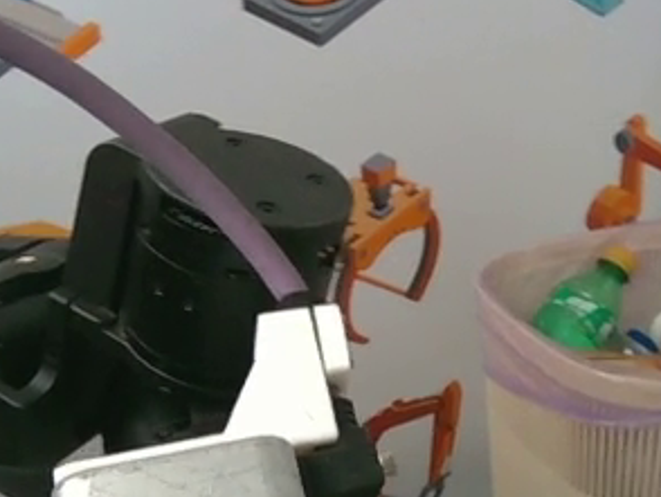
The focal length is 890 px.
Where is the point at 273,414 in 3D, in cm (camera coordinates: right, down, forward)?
(-1.0, 3.0, 16.0)

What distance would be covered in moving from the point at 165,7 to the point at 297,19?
0.354ft

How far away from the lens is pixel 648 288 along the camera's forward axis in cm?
76.8

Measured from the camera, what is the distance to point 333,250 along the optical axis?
0.757 feet

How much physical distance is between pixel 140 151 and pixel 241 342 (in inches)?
2.17

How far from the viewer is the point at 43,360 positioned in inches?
10.30

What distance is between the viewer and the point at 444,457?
37.45 inches

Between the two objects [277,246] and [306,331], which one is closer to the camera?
[306,331]

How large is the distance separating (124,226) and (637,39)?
2.390ft

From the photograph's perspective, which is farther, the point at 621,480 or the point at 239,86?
the point at 239,86

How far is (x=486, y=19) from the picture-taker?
79.7 centimetres

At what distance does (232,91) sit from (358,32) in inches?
4.65

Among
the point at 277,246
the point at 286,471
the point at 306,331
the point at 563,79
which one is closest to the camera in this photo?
the point at 286,471

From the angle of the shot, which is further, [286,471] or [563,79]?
[563,79]

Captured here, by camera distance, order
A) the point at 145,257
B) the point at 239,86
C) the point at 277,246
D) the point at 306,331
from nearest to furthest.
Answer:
the point at 306,331 < the point at 277,246 < the point at 145,257 < the point at 239,86

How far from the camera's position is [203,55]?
28.72 inches

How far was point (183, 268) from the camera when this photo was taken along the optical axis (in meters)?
0.225

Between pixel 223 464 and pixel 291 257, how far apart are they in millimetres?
80

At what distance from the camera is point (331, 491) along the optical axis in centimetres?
15.0

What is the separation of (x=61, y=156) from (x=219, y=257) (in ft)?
1.761

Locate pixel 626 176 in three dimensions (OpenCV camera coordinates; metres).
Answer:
(0.302, -0.072, 0.903)

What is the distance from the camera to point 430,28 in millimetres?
783

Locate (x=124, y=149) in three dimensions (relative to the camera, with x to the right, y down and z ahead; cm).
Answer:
(-5.3, -2.5, 23.1)
